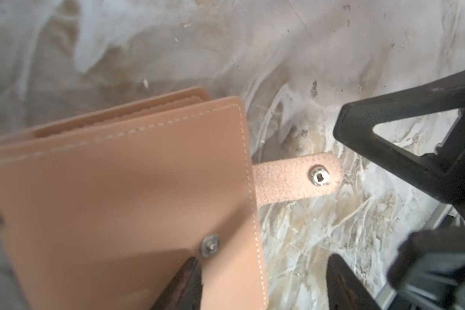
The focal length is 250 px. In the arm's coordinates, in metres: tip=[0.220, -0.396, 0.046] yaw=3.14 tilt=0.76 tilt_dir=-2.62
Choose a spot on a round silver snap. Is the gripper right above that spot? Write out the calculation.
Round silver snap: at (211, 245)
Going straight down, the gripper lands at: (233, 252)
Gap right in the picture: about -0.010 m
Gap up in the picture: about 0.007 m
Picture right, in the arm's axes = (cos(yaw), sin(yaw)) = (cos(3.14), sin(3.14)) = (-1.000, 0.002)
Picture up, in the arm's axes = (-sin(yaw), cos(yaw)) = (-0.002, -1.000)
Move = gap right * picture right + gap up * picture up = -0.010 * (-1.000, 0.002) + 0.007 * (-0.002, -1.000) = (0.010, -0.007) m
New position = tip + move = (0.220, -0.396) + (0.010, -0.007) = (0.230, -0.403) m
Distance to move = sqrt(0.010^2 + (-0.007)^2) = 0.012 m
Lined up (within 0.02 m)? 0.012 < 0.02, so yes
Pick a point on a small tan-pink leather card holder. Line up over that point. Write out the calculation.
Small tan-pink leather card holder: at (120, 204)
Going straight down, the gripper lands at: (233, 252)
Gap right in the picture: about -0.041 m
Gap up in the picture: about 0.031 m
Picture right, in the arm's axes = (cos(yaw), sin(yaw)) = (cos(3.14), sin(3.14)) = (-1.000, 0.002)
Picture up, in the arm's axes = (-sin(yaw), cos(yaw)) = (-0.002, -1.000)
Move = gap right * picture right + gap up * picture up = -0.041 * (-1.000, 0.002) + 0.031 * (-0.002, -1.000) = (0.041, -0.031) m
New position = tip + move = (0.220, -0.396) + (0.041, -0.031) = (0.261, -0.427) m
Distance to move = sqrt(0.041^2 + (-0.031)^2) = 0.051 m
Lined up to begin with (within 0.02 m)? 0.051 >= 0.02, so no
